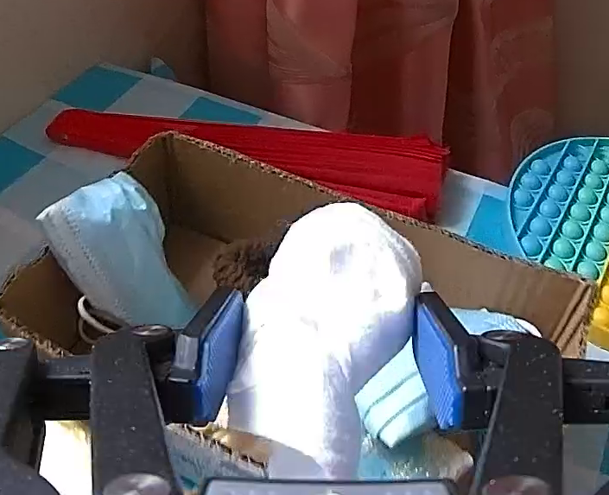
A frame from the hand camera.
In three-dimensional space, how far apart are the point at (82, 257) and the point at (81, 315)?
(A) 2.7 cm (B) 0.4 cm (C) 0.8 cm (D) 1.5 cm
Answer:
A
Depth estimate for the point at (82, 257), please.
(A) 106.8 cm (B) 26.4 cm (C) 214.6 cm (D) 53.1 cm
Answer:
B
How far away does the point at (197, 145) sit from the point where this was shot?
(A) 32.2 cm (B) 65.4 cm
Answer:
A
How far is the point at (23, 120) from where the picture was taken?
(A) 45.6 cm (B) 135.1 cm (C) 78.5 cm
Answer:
A
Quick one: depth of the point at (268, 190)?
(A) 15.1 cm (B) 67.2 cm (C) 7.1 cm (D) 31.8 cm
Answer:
D
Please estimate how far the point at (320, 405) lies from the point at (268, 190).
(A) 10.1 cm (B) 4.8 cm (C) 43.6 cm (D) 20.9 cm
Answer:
D
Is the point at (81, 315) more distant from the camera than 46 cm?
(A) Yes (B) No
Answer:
B
